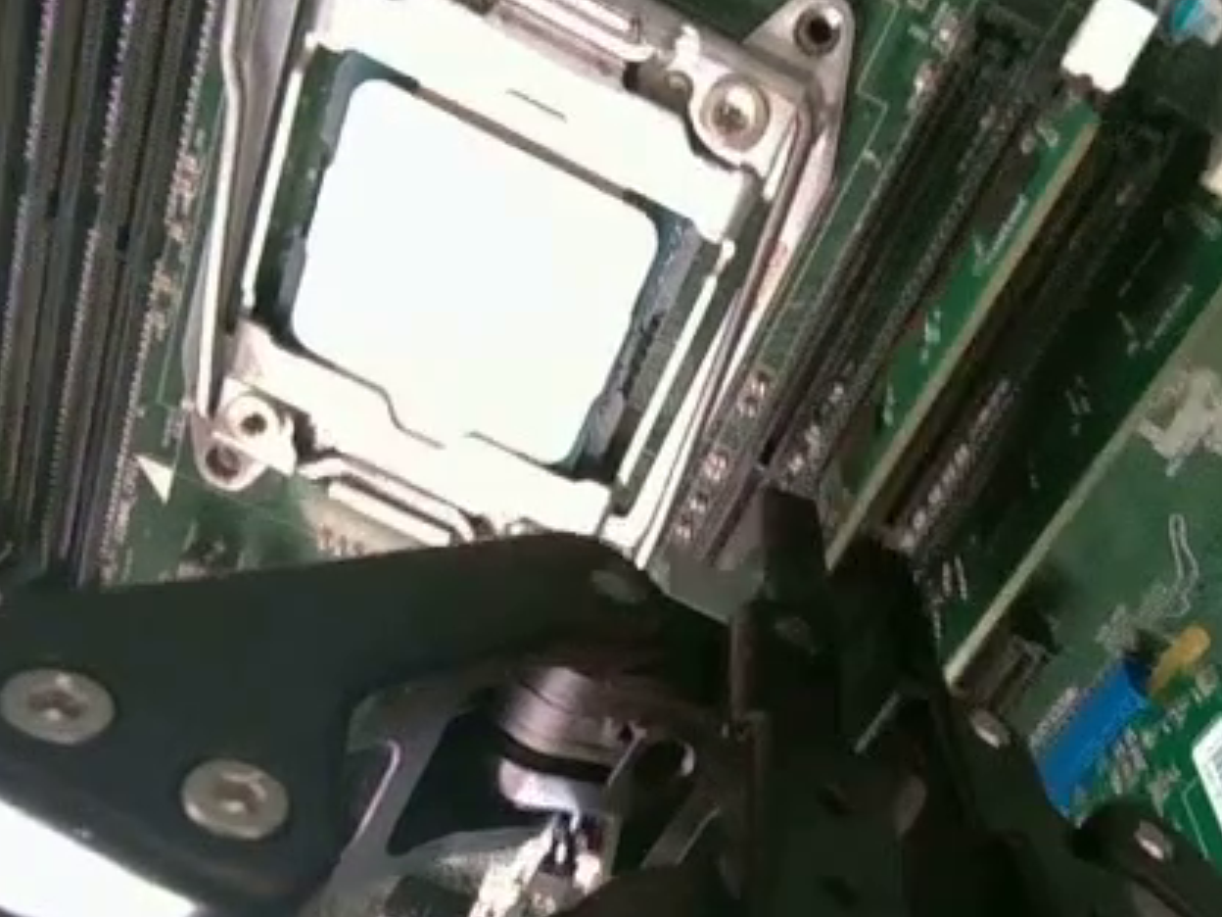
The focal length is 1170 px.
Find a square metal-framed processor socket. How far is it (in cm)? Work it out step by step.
Pixel: (515, 213)
Opposite edges: (216, 196), (778, 290)
Size in the image = sqrt((778 - 216)^2 + (290 - 196)^2) = 570 px
Actual size: about 7.7 cm
Depth = focal length * actual size / size in the image = 1170 * 7.7 / 570 = 15.8 cm
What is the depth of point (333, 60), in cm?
14.6
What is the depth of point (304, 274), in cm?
16.0
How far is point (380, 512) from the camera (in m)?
0.18
